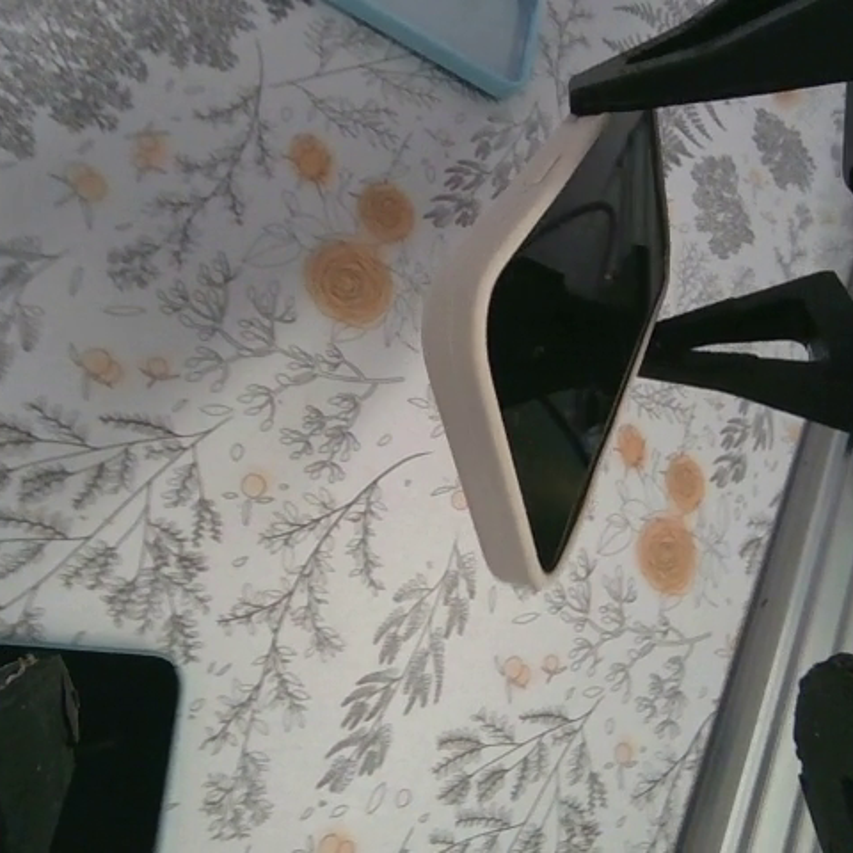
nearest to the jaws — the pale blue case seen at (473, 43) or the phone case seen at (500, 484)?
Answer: phone case
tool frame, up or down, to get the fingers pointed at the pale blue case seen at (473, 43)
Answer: up
